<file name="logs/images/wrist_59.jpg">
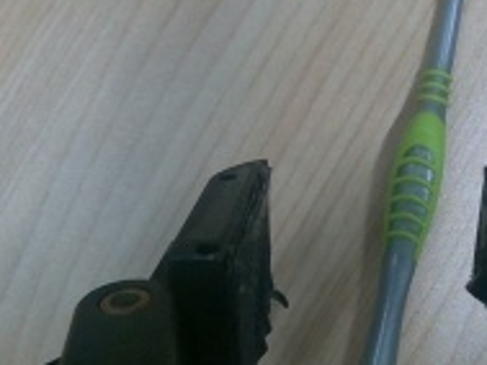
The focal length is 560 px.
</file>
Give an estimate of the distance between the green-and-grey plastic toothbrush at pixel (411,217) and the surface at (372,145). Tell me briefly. It's about 23 mm.
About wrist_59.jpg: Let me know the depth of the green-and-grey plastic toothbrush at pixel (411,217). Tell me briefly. It's 142 mm away.
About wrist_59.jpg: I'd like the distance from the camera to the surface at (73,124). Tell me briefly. That's 164 mm.
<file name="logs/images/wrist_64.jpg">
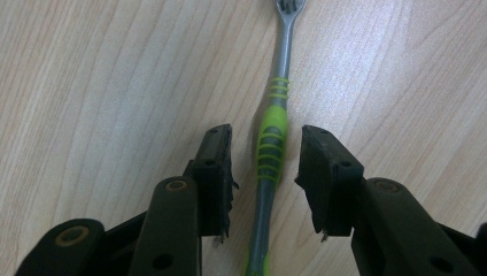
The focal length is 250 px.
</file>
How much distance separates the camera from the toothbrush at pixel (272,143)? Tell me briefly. Roughly 103 mm from the viewpoint.
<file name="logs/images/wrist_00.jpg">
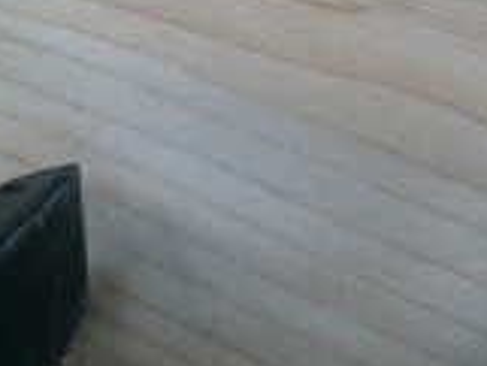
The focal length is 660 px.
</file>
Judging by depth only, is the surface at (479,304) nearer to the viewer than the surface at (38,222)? No
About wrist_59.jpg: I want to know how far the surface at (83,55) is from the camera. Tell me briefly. It's about 163 mm away.
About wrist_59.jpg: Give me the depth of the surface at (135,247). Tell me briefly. Maybe 161 mm.
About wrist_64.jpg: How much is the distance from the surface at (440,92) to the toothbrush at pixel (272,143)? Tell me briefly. Around 85 mm.
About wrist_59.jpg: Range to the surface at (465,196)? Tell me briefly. Somewhere near 146 mm.
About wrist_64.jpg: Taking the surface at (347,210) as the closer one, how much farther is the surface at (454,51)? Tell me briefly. I'd say 39 mm.
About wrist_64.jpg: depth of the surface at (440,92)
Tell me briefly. It's about 116 mm away.
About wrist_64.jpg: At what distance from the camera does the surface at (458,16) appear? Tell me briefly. Its depth is about 111 mm.
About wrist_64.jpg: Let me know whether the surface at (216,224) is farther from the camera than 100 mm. No
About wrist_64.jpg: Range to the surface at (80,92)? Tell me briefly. It's about 116 mm away.
